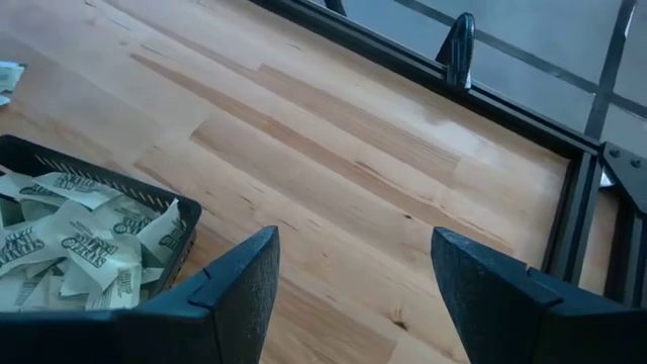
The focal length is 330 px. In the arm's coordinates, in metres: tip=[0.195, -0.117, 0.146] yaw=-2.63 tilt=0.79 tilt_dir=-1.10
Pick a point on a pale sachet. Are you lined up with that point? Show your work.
Pale sachet: pixel (160, 236)
Spot straight below the gripper: (333, 293)
Error right in the image ≈ -0.116 m
Error up in the image ≈ 0.027 m
Image right, in the arm's axes = (cos(yaw), sin(yaw)) = (cos(-2.63), sin(-2.63)) = (-0.872, -0.490)
Image up, in the arm's axes = (-sin(yaw), cos(yaw)) = (0.490, -0.872)
Move = error right × image right + error up × image up = -0.116 × (-0.872, -0.490) + 0.027 × (0.490, -0.872) = (0.114, 0.033) m
New position = tip + move = (0.195, -0.117) + (0.114, 0.033) = (0.309, -0.084) m
Length of the move = √(0.114² + 0.033²) = 0.119 m
Lined up (within 0.02 m)? 0.119 ≥ 0.02, so no
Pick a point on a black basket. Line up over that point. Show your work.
Black basket: pixel (27, 158)
Spot straight below the gripper: (333, 293)
Error right in the image ≈ -0.223 m
Error up in the image ≈ 0.083 m
Image right, in the arm's axes = (cos(yaw), sin(yaw)) = (cos(-2.63), sin(-2.63)) = (-0.872, -0.490)
Image up, in the arm's axes = (-sin(yaw), cos(yaw)) = (0.490, -0.872)
Move = error right × image right + error up × image up = -0.223 × (-0.872, -0.490) + 0.083 × (0.490, -0.872) = (0.235, 0.037) m
New position = tip + move = (0.195, -0.117) + (0.235, 0.037) = (0.430, -0.080) m
Length of the move = √(0.235² + 0.037²) = 0.238 m
Lined up before moving (within 0.02 m)? 0.238 ≥ 0.02, so no
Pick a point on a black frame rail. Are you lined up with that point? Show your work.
Black frame rail: pixel (441, 74)
Spot straight below the gripper: (333, 293)
Error right in the image ≈ 0.113 m
Error up in the image ≈ 0.221 m
Image right, in the arm's axes = (cos(yaw), sin(yaw)) = (cos(-2.63), sin(-2.63)) = (-0.872, -0.490)
Image up, in the arm's axes = (-sin(yaw), cos(yaw)) = (0.490, -0.872)
Move = error right × image right + error up × image up = 0.113 × (-0.872, -0.490) + 0.221 × (0.490, -0.872) = (0.010, -0.248) m
New position = tip + move = (0.195, -0.117) + (0.010, -0.248) = (0.205, -0.365) m
Length of the move = √(0.010² + (-0.248)²) = 0.248 m
Lined up (within 0.02 m)? 0.248 ≥ 0.02, so no
